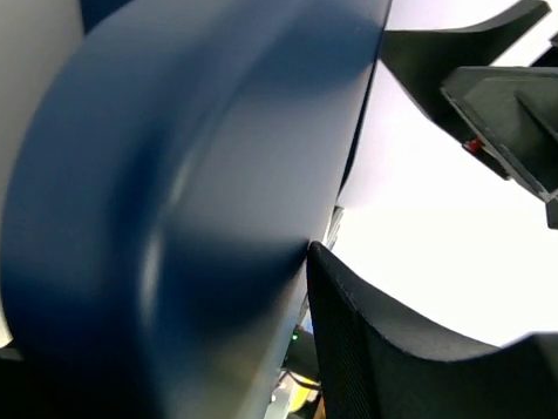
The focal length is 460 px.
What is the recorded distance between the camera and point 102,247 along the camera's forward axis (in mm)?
49

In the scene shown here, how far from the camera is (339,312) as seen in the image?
0.092m

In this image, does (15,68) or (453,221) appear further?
(453,221)

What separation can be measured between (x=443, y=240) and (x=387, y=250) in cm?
11.2

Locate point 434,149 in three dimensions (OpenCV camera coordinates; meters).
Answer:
(0.259, -0.101, 0.781)

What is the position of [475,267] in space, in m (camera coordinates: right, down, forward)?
(0.363, 0.106, 0.878)

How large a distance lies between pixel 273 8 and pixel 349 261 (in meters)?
0.938

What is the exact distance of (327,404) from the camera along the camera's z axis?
101 mm

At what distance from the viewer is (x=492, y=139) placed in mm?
223

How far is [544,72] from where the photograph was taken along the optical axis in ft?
0.701

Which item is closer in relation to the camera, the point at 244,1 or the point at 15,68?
the point at 244,1

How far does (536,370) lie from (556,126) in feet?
0.741

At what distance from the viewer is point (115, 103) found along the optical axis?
51 mm

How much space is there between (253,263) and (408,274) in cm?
90.2

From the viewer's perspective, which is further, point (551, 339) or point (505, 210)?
point (505, 210)

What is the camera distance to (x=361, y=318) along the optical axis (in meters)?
0.082

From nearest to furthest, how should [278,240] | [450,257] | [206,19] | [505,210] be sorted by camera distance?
[206,19], [278,240], [505,210], [450,257]

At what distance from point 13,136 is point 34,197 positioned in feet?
0.266

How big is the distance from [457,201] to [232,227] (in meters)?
0.811

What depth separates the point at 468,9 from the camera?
0.646 metres

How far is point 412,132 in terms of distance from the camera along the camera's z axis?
777mm

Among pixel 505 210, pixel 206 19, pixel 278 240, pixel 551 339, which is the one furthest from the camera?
pixel 505 210

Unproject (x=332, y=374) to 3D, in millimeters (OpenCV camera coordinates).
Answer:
(11, 33, 95)
